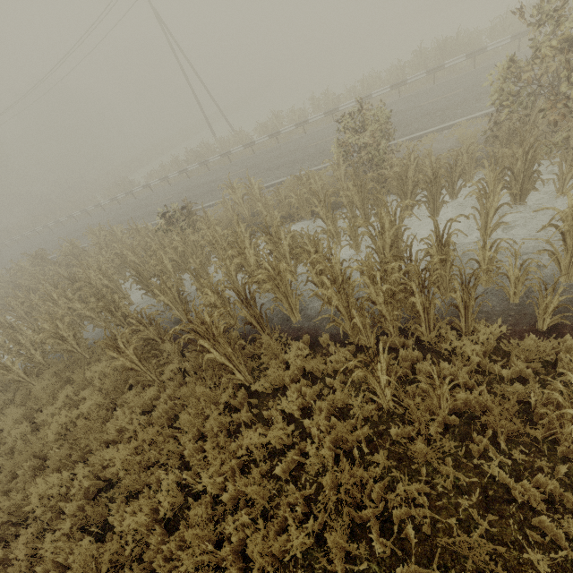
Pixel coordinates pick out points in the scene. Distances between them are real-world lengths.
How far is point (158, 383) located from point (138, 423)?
128 cm

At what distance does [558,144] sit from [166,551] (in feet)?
36.2

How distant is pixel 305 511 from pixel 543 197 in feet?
28.6

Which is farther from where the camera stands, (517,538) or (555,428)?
(555,428)

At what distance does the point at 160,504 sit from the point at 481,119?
48.7 ft

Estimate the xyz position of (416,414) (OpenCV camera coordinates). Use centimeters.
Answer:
(189, 185, 415)

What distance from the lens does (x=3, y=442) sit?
726 cm

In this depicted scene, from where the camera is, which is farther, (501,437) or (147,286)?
(147,286)

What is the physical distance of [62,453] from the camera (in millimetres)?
5867

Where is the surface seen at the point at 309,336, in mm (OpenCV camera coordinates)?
(477, 1039, 5988)

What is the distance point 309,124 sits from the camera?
21.1 metres

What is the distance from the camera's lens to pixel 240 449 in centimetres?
448

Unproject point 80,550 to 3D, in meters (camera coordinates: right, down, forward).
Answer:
(-3.16, 4.04, 4.39)

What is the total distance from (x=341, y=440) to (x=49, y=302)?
10.9 m

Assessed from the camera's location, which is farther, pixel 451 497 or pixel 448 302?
pixel 448 302

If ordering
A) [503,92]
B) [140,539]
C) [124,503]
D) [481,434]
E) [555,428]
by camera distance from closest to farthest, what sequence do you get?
1. [555,428]
2. [481,434]
3. [140,539]
4. [124,503]
5. [503,92]

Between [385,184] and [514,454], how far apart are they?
7.73 metres

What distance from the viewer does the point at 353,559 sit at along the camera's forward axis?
137 inches

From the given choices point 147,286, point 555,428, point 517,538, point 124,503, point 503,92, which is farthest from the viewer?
point 147,286

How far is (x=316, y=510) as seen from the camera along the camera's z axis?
148 inches
